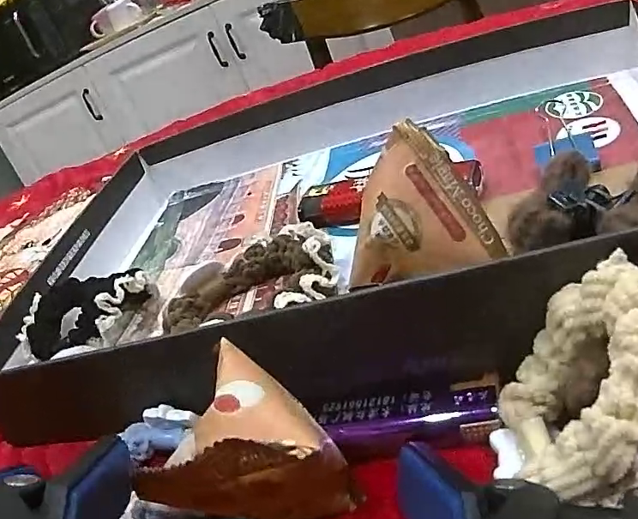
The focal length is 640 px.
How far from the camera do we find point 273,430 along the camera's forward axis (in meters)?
0.129

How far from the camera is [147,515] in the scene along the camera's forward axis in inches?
6.37

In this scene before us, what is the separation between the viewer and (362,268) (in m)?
0.216

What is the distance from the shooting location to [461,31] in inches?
19.46

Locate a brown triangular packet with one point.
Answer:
(253, 451)

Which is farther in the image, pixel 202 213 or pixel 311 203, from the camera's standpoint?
pixel 202 213

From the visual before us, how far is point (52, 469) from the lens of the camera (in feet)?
0.729

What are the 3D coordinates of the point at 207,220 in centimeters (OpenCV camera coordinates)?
(-6.0, -2.1, 34.3)

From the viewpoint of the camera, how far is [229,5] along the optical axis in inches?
65.78

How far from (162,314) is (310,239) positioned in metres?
0.074

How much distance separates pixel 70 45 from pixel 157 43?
1.043 feet

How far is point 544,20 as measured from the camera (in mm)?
317

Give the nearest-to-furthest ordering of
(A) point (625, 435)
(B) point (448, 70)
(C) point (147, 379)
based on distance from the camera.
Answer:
(A) point (625, 435), (C) point (147, 379), (B) point (448, 70)

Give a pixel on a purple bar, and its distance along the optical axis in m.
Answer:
(404, 412), 0.171 m

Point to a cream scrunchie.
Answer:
(608,370)

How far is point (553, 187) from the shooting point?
0.185 metres

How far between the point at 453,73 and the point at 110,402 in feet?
0.812

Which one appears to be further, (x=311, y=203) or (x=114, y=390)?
(x=311, y=203)

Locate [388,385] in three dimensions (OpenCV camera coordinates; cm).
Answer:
(2.0, 3.6, 18.1)

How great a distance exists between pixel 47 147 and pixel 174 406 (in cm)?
200.2
